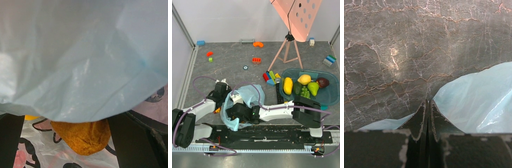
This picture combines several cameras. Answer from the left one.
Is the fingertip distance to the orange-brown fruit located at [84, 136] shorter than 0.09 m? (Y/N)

Y

